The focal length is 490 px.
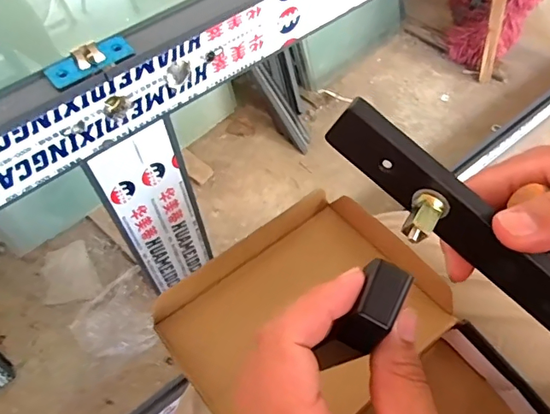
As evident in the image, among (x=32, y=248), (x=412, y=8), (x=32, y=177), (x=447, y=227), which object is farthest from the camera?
(x=412, y=8)

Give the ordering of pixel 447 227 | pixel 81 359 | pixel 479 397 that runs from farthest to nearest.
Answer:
pixel 81 359 > pixel 479 397 > pixel 447 227

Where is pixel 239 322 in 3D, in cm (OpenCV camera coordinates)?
(-2.7, 8.8, 37.5)

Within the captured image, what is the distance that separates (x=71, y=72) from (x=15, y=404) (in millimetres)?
790

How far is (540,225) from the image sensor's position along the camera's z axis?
0.742 ft

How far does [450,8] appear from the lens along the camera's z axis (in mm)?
1381

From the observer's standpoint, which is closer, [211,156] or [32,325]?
[32,325]

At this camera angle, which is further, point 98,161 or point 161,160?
point 161,160

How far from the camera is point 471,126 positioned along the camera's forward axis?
117.0 centimetres

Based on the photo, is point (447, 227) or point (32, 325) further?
point (32, 325)

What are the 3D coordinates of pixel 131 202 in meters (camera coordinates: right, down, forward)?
(-0.124, -0.004, 0.422)

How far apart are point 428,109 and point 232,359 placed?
3.367 feet

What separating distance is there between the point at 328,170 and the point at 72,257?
0.60 metres

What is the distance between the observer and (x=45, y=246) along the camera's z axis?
1059 mm

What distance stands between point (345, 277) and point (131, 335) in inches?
30.87

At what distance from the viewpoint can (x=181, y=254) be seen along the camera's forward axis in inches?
20.57

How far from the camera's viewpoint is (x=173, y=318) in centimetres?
37.1

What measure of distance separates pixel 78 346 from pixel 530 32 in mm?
1423

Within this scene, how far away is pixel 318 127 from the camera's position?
118.3cm

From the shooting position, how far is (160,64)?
34.4cm

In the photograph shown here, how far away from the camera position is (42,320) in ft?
3.17

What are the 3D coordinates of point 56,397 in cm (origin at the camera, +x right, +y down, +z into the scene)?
(-39.7, 34.6, 88.7)

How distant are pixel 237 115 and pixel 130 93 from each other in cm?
89.8
